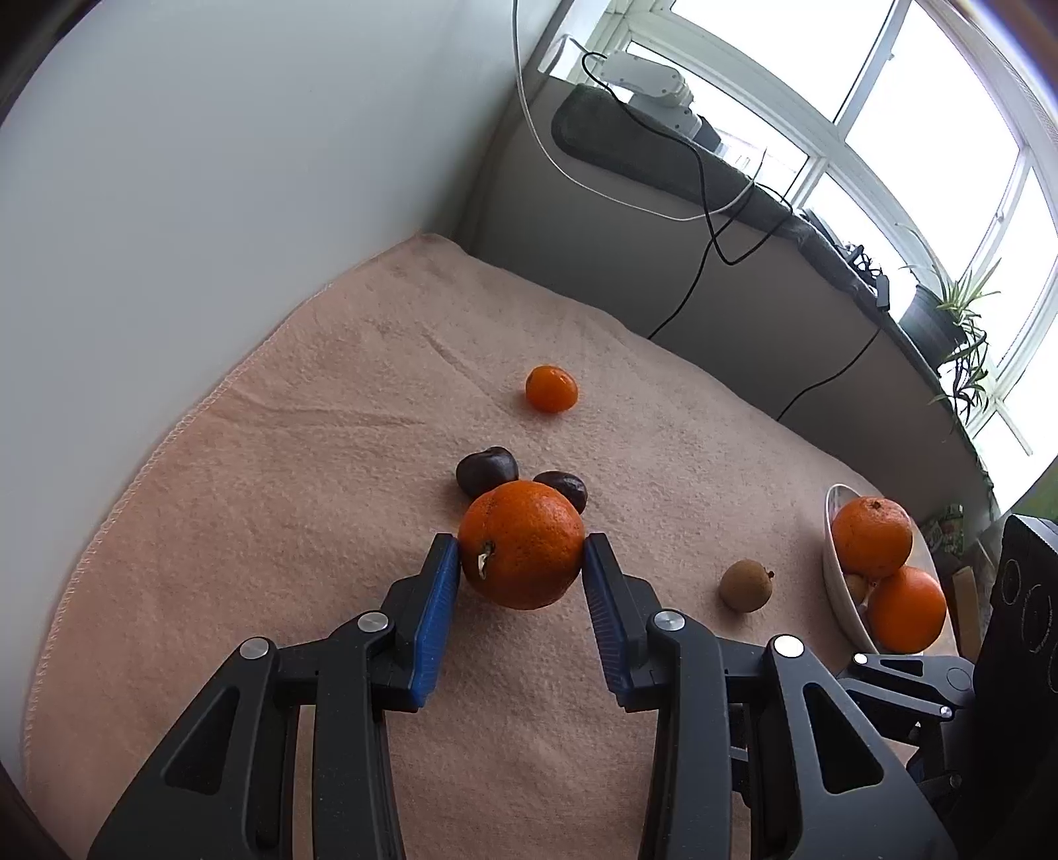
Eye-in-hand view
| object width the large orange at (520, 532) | 1.5 inches |
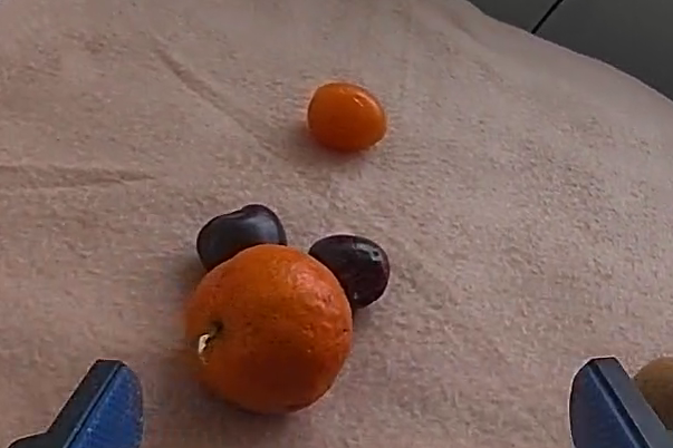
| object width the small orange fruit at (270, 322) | 1.5 inches |
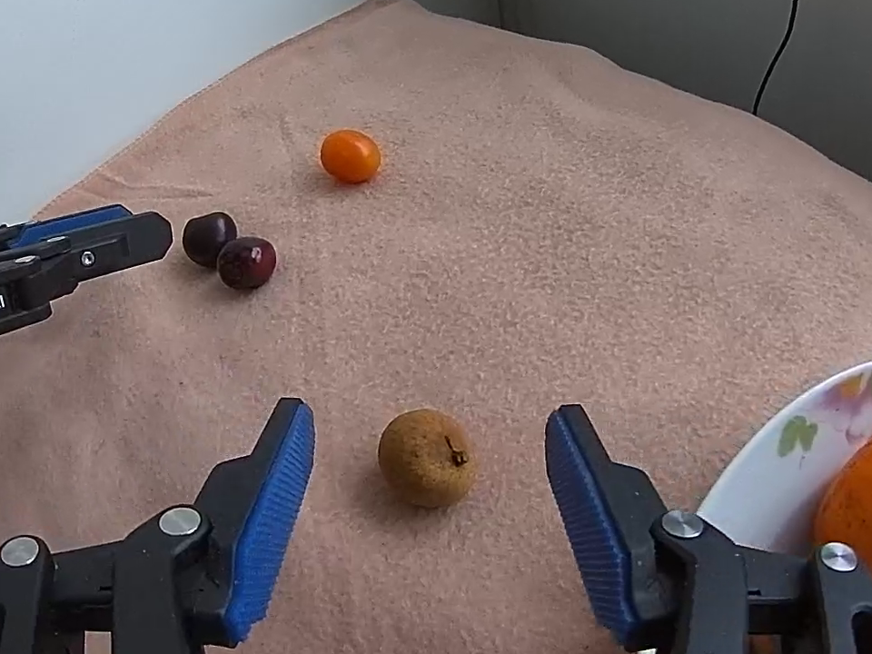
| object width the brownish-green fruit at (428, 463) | 1.0 inches |
